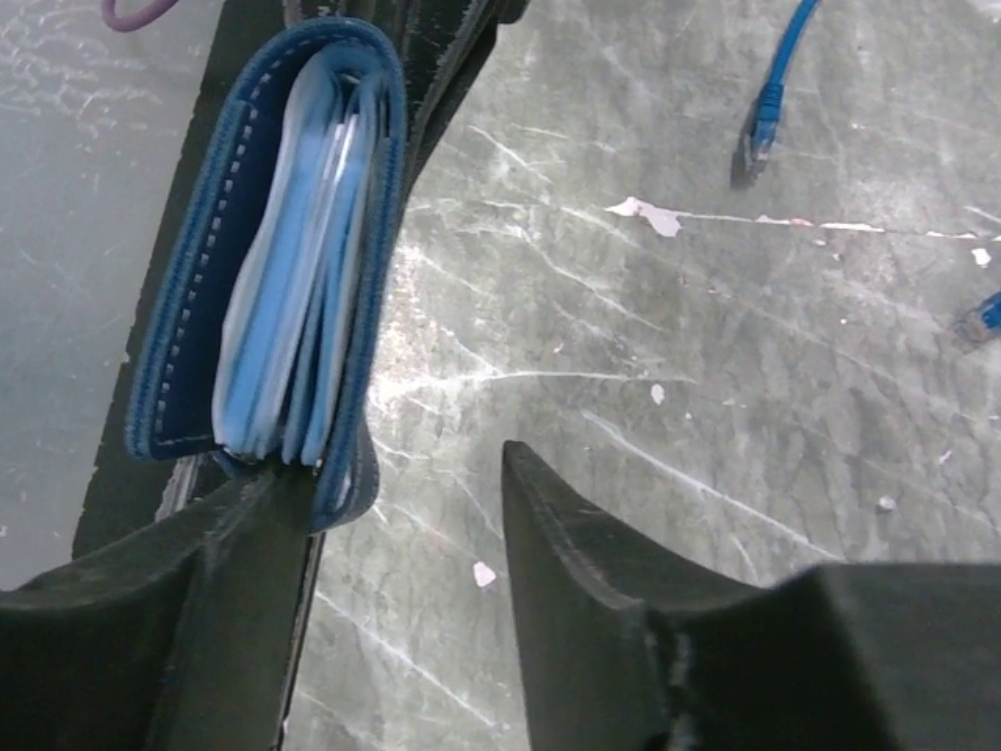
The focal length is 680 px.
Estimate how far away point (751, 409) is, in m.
0.280
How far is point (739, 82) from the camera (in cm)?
31.7
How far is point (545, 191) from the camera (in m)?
0.323
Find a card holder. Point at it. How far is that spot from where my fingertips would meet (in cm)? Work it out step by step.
Where the fingertips would meet: at (403, 457), depth ≈ 14.9 cm
Card holder: at (254, 368), depth ≈ 10.3 cm
Ahead = object depth - fingertip depth = 10.3 - 14.9 = -4.6 cm
Right of the fingertips ≈ -2.1 cm
Down from the fingertips ≈ -1.9 cm
Total distance = √(ahead² + right² + down²) = √((-4.6)² + (-2.1)² + (-1.9)²) = 5.4 cm
